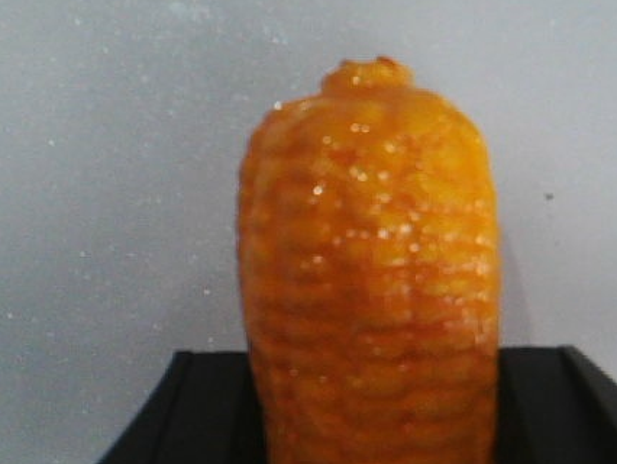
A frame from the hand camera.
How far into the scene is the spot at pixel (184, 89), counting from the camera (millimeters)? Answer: 149 millimeters
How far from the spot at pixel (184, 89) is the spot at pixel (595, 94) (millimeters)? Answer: 85 millimeters
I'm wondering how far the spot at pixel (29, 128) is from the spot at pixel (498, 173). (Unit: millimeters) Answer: 97 millimeters
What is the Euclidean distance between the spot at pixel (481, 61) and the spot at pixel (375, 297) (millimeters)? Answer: 73 millimeters
